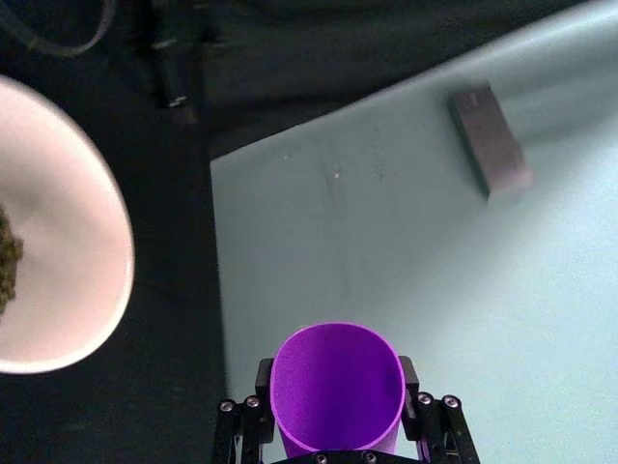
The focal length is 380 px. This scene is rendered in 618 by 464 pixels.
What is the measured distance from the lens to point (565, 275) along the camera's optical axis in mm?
692

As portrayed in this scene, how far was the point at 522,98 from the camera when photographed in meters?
0.831

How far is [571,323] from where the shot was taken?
0.664 meters

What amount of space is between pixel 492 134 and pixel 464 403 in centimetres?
53.3

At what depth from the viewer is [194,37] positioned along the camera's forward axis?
309 mm

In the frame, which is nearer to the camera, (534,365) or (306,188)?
(534,365)

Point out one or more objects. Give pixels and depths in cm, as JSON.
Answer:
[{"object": "cup", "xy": [336, 389], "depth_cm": 16.9}, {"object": "small dark block", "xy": [489, 140], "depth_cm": 79.0}]

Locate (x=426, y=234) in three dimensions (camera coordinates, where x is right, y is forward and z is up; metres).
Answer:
(0.242, 0.782, -0.004)

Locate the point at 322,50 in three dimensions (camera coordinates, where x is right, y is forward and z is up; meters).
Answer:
(0.030, 0.831, 0.399)

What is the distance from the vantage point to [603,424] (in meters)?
0.605

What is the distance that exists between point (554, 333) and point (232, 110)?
78.1 cm

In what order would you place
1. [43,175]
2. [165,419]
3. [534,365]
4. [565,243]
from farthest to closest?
[565,243], [534,365], [165,419], [43,175]

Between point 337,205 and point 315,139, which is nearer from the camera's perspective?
point 337,205

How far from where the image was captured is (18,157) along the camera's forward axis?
204 mm

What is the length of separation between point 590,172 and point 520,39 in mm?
338

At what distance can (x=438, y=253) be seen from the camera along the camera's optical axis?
763 millimetres

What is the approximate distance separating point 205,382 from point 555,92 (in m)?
0.894

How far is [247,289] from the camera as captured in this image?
835 mm
